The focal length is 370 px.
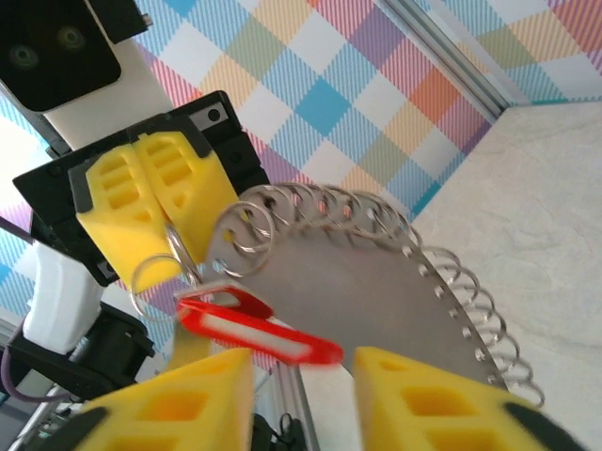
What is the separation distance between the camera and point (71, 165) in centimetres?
15.9

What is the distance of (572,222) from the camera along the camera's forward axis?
47.6 centimetres

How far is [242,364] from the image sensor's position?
81 mm

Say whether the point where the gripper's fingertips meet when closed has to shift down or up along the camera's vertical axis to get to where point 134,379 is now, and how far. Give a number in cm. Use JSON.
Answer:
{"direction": "down", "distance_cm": 15.3}

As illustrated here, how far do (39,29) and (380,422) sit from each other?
0.545 ft

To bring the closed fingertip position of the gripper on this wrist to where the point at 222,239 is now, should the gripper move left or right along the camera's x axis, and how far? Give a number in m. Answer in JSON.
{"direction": "left", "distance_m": 0.026}

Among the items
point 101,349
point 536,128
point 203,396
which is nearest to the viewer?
point 203,396

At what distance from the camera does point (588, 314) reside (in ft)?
1.293

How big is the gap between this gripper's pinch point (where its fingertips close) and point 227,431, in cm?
3.1

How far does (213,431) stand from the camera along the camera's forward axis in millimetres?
58

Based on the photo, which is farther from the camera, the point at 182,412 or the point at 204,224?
the point at 204,224

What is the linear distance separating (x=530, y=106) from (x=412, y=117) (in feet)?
0.735

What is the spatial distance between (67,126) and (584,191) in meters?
0.586

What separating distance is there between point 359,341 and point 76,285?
0.946ft

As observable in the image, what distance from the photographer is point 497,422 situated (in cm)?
5.8

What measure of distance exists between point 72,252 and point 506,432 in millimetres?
181

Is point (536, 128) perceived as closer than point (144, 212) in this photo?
No

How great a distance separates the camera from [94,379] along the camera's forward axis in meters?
0.406

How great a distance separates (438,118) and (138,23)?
771 millimetres

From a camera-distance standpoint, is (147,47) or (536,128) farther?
(147,47)

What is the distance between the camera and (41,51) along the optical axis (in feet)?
0.448

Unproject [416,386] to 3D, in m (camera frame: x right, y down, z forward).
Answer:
(0.023, 0.031, 0.070)

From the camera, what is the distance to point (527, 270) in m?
0.488

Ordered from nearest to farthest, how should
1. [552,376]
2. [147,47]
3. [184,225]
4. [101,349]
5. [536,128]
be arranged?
[184,225] < [552,376] < [101,349] < [536,128] < [147,47]

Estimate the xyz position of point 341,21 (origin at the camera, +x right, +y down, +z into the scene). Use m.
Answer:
(0.090, -0.406, 0.724)

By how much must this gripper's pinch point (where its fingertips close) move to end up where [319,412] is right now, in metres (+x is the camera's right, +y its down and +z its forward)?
(0.039, 0.299, 0.567)

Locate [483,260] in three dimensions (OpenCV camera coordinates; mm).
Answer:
(285, 52, 559)
